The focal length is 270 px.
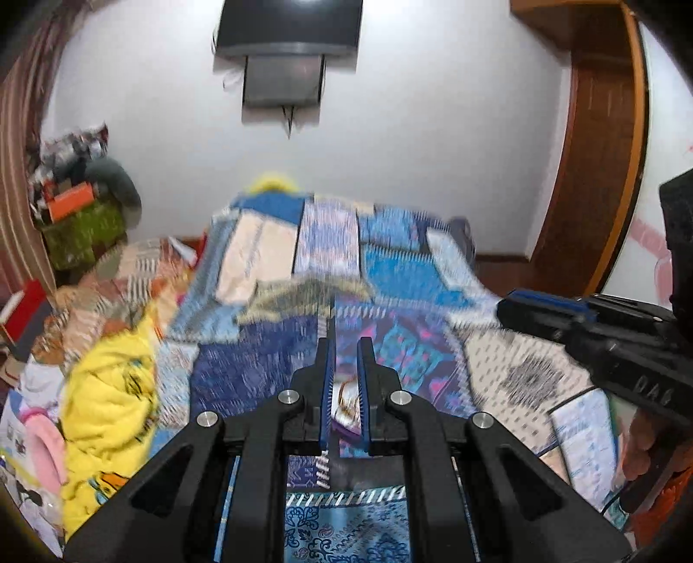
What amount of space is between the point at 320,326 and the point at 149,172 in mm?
1497

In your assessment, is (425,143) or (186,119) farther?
(425,143)

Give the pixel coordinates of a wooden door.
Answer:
(602, 143)

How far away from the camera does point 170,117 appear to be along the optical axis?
100.1 centimetres

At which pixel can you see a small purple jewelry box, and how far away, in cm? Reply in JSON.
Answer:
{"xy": [346, 411], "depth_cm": 25.7}

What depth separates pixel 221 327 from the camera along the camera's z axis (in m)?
0.38

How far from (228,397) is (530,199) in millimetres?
2267

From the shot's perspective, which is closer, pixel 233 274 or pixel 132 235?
pixel 233 274

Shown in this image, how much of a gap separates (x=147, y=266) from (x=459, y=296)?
997 mm

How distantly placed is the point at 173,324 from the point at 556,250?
228.7 cm

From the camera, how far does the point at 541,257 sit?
1766 mm

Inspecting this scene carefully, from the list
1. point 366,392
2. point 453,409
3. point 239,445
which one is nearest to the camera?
point 239,445

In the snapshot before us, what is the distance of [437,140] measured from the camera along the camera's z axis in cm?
136.4

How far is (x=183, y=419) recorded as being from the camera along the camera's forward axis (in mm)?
271

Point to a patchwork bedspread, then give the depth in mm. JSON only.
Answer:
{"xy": [268, 355], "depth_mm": 322}

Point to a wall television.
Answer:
[290,26]

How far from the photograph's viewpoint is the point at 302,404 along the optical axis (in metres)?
0.07

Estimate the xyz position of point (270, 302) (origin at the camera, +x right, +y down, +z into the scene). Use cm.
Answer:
(-14.7, 4.4, 48.9)

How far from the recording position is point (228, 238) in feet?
1.94

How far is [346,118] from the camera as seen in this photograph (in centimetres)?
122.7

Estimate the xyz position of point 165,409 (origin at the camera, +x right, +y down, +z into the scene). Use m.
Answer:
(-0.260, 0.185, 0.279)

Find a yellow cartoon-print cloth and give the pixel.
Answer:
(112,407)
